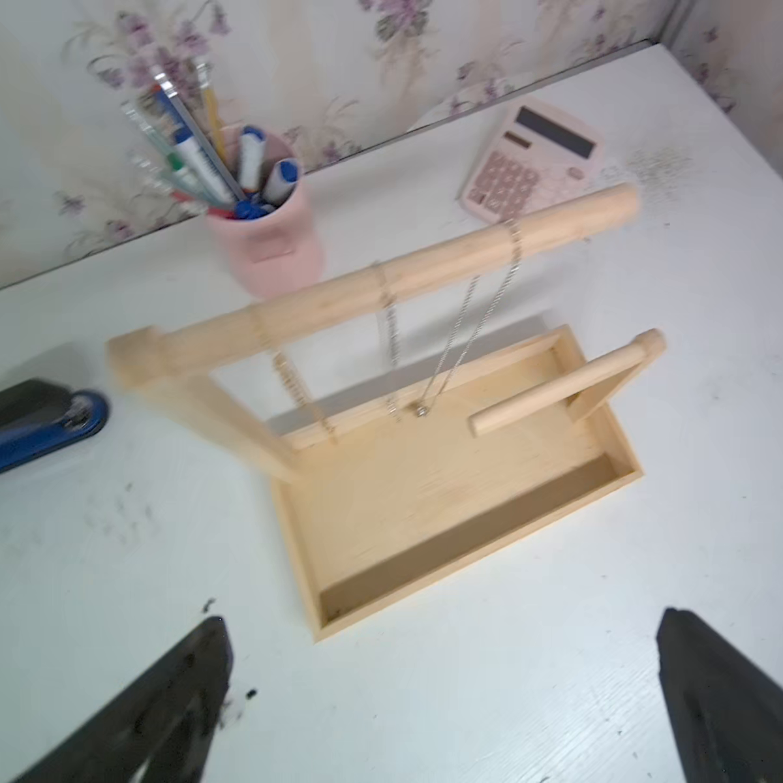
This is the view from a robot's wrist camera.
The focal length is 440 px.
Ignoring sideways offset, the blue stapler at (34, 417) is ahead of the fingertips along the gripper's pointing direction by 23.4 centimeters.
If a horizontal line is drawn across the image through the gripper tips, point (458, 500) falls above it.
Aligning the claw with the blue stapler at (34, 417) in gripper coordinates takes 32.6 centimeters to the left and 8.7 centimeters down.
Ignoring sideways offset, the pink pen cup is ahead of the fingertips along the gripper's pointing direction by 32.0 centimeters.
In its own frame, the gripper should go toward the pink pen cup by 15.0 centimeters to the left and 1.7 centimeters up.
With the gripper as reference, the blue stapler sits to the left.
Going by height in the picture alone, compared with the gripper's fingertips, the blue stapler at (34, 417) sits higher.
